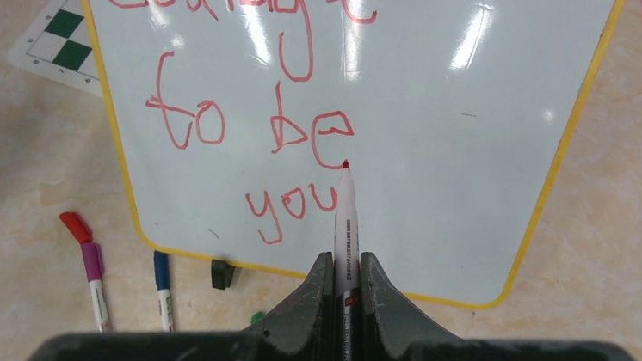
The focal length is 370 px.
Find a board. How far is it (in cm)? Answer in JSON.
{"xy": [262, 89], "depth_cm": 26.9}
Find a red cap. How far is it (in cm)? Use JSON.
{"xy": [72, 221], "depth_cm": 38.4}
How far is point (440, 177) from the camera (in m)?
0.280
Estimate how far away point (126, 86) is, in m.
0.283
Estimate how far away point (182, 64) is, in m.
0.268
